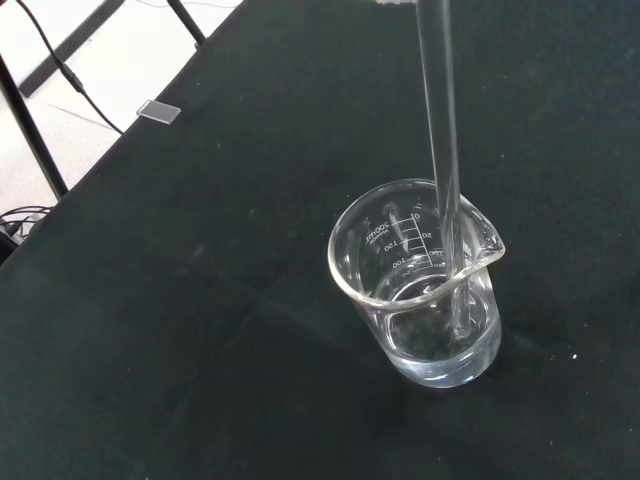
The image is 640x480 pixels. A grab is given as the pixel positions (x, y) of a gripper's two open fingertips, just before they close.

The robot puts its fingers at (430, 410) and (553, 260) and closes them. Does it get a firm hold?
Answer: No

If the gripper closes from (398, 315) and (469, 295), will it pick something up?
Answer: No

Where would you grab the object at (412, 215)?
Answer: [[330, 303], [510, 230]]

